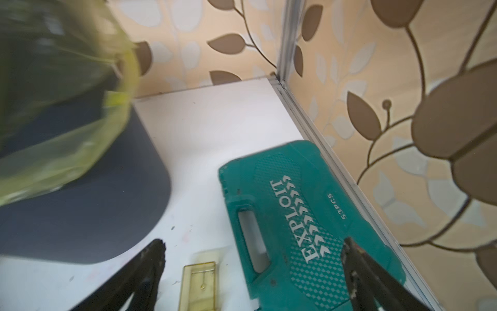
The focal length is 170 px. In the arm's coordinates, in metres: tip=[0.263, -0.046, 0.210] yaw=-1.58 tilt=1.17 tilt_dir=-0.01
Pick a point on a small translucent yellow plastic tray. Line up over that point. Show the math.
Small translucent yellow plastic tray: pixel (197, 296)
Going straight down, the gripper lands at: (253, 284)
Error right in the image ≈ -0.077 m
Error up in the image ≈ -0.009 m
Image right, in the arm's axes = (cos(yaw), sin(yaw)) = (cos(-1.58), sin(-1.58)) = (-0.009, -1.000)
Image up, in the arm's axes = (-sin(yaw), cos(yaw)) = (1.000, -0.009)
Move = error right × image right + error up × image up = -0.077 × (-0.009, -1.000) + (-0.009) × (1.000, -0.009) = (-0.008, 0.077) m
Goal = tip + move = (0.263, -0.046) + (-0.008, 0.077) = (0.255, 0.031) m
Length of the move = √((-0.008)² + 0.077²) = 0.077 m
Lined up before moving (within 0.02 m)? 0.077 ≥ 0.02, so no
